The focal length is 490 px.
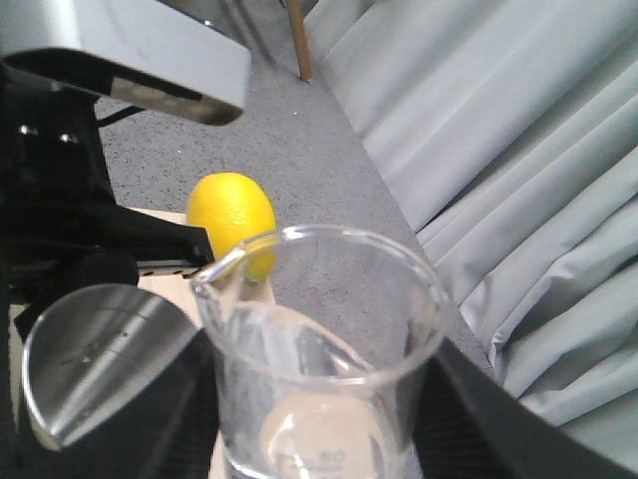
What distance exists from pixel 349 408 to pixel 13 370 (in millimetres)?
103

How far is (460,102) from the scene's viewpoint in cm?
68.2

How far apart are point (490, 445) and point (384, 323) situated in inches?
1.98

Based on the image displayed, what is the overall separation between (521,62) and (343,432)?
623mm

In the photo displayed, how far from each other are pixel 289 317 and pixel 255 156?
452mm

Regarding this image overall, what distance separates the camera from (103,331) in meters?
0.120

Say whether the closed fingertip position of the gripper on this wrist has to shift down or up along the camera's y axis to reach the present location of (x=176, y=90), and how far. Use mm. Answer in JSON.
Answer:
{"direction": "up", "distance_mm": 71}

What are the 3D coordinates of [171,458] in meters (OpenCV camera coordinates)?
(-0.023, 0.035, 0.075)

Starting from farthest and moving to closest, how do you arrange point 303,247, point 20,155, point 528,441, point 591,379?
point 591,379 → point 20,155 → point 303,247 → point 528,441

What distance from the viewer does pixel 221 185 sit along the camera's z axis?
35.1 centimetres

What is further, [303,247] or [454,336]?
[454,336]

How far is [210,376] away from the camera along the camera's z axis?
0.096m

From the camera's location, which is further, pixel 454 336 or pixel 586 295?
pixel 454 336

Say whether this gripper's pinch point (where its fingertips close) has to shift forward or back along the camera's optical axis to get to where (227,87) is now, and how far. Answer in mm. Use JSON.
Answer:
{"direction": "forward", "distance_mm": 33}

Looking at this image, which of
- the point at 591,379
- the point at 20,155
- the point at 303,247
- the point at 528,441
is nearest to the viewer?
the point at 528,441

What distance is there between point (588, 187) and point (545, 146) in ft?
0.219

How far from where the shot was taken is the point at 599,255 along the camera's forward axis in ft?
1.664

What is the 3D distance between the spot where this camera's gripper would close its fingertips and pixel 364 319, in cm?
1.4

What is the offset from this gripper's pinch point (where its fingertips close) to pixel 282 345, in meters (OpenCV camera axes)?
(-0.011, -0.002, 0.006)

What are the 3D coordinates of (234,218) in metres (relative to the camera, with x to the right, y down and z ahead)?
(-0.061, -0.008, 0.338)

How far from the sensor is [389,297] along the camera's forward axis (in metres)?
0.116

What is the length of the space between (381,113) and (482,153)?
0.206 meters

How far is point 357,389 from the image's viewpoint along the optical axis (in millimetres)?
84

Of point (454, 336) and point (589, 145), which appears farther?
point (454, 336)

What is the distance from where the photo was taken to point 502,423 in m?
0.075

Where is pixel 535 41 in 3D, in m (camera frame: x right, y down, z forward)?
(0.259, -0.228, 0.599)

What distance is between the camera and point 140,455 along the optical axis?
0.066 m
